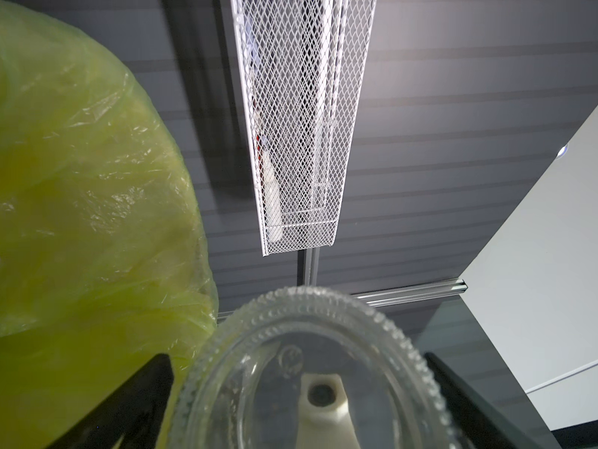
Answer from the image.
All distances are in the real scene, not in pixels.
Question: Compute the norm of the vector from pixel (x=133, y=222) to pixel (x=145, y=150).
Answer: 2.4 in

Question: What's the camera's distance to pixel (x=133, y=222)?
Answer: 8.2 in

Question: Find the distance between pixel (x=333, y=111) and pixel (x=197, y=105).
Answer: 7.3 in

Question: Give me the depth of pixel (x=333, y=111).
Answer: 13.4 in

Question: Calculate the distance from pixel (x=419, y=220) to pixel (x=127, y=25).
Answer: 23.0 in

Question: Give the depth of pixel (x=419, y=220) relative to the camera.
Answer: 22.6 in

Question: In terms of distance from the camera, does pixel (x=197, y=105) exceed pixel (x=427, y=400)? True or false?
Answer: true

Question: Tell me the distance from the camera to pixel (x=127, y=25).
Answer: 10.7 in

